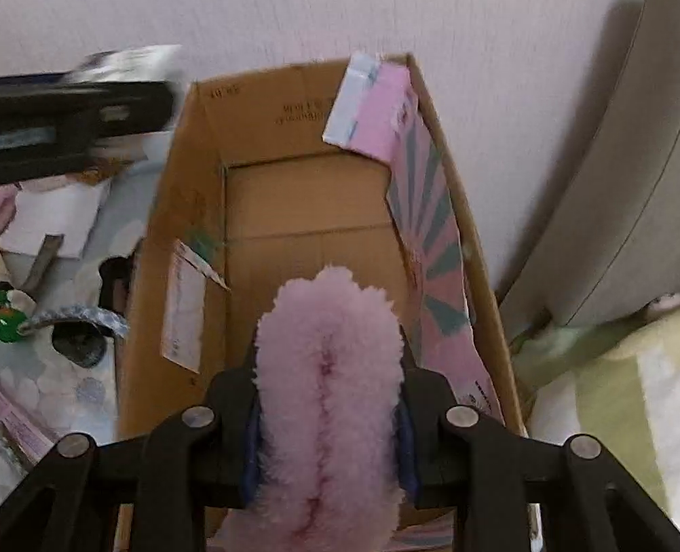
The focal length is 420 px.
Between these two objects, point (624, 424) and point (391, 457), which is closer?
point (391, 457)

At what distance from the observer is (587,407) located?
0.360m

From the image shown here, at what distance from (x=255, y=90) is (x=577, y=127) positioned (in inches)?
12.78

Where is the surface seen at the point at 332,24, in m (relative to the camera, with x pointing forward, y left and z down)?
(0.274, 0.005, -0.190)

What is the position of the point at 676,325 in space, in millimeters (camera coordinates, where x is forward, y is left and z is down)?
(334, -360, 65)

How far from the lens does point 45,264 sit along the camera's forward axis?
30.6 centimetres

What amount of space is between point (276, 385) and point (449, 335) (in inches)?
4.62

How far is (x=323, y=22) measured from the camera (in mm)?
272

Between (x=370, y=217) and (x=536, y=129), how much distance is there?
210 mm

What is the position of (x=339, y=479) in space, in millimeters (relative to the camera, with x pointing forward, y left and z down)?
(82, 0, 44)

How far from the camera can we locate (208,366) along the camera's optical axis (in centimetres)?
22.5

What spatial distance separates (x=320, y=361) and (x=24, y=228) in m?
0.407

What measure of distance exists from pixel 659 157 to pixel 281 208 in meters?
0.306

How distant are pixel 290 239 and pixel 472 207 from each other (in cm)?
25.6

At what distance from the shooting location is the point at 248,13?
0.261 m

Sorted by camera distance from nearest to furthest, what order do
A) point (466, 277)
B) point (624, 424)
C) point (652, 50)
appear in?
1. point (466, 277)
2. point (652, 50)
3. point (624, 424)

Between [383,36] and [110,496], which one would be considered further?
[383,36]

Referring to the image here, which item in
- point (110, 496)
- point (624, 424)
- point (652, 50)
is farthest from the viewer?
point (624, 424)

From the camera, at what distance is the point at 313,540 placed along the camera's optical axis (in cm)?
7.8

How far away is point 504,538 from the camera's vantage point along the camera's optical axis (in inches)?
1.99

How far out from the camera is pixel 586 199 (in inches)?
13.96

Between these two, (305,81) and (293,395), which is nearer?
(293,395)

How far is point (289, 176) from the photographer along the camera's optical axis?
333 mm
